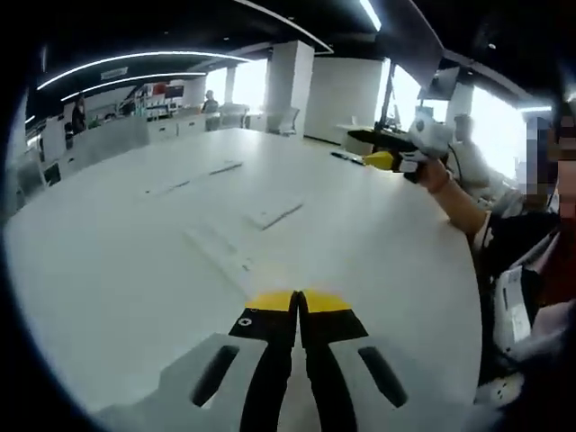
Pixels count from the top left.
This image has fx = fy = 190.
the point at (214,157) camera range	53 cm.
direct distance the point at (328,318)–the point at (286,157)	54 cm.
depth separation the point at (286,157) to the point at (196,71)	375 cm.
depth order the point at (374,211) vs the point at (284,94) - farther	The point at (284,94).
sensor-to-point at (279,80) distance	344 cm.
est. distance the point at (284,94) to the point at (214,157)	381 cm.
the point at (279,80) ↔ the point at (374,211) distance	424 cm.
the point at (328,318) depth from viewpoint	8 cm.
